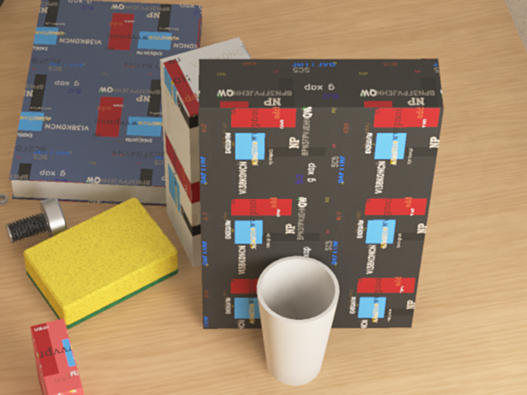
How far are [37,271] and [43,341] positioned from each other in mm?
116

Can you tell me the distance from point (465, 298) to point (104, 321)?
316 millimetres

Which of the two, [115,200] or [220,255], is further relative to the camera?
[115,200]

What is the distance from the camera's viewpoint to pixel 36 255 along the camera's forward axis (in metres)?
1.482

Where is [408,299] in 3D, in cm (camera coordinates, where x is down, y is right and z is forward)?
(8.6, 12.3, 144.5)

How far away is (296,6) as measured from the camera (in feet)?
5.652

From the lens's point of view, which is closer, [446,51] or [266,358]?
[266,358]

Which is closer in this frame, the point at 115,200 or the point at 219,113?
the point at 219,113

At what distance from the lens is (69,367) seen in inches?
53.32

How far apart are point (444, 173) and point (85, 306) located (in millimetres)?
364

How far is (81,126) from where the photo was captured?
5.185 ft

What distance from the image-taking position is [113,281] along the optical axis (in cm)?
146.6

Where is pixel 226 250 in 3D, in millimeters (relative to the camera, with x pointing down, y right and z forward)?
(43, -30, 1387)

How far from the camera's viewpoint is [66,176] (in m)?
1.543

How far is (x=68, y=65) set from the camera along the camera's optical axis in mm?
1628

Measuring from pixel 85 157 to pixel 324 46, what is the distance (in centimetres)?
28.3

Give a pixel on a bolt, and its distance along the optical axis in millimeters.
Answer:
[39, 222], 1513 millimeters

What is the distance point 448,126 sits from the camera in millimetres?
1626

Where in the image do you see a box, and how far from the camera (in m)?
[316, 180], 1.319 m
